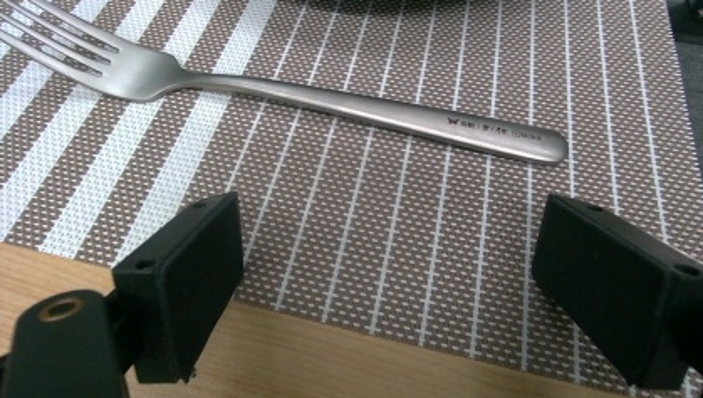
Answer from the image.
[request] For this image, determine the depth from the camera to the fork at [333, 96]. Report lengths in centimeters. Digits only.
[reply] 11.8
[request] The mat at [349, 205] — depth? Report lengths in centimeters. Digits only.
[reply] 10.6
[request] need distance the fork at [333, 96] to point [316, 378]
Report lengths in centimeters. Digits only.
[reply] 8.2
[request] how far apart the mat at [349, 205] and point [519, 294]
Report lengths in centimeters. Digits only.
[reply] 5.1
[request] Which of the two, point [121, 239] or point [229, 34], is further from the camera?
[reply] point [229, 34]
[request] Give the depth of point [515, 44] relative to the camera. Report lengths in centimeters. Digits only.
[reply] 13.2
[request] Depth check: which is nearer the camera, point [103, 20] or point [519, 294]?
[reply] point [519, 294]
